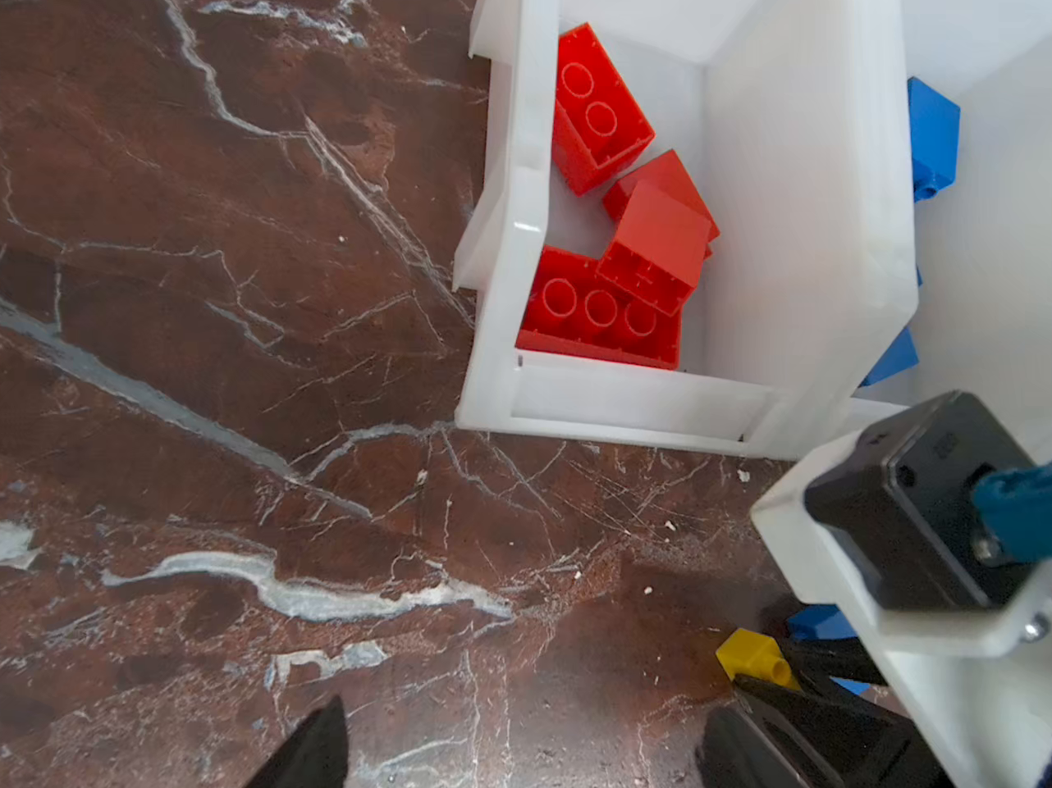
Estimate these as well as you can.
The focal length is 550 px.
A horizontal line sweeps up the photo from the bottom edge. Which of the blue lego at column 933, row 111 or the red lego at column 654, row 257 does it touch first?
Answer:
the red lego
If a loop walks image rows from top to bottom, which of the blue lego at column 933, row 111 or the red lego at column 654, row 257 does it hit last?
Answer:
the red lego
Going left to right through the image, is the blue lego at column 933, row 111 the first of the red lego at column 654, row 257 and the blue lego at column 933, row 111 you would count?
Answer:
no
If the red lego at column 654, row 257 stays put and the blue lego at column 933, row 111 is nudged so they touch, which way is the blue lego at column 933, row 111 nudged, left or right, as the camera sees it?
Answer:
left
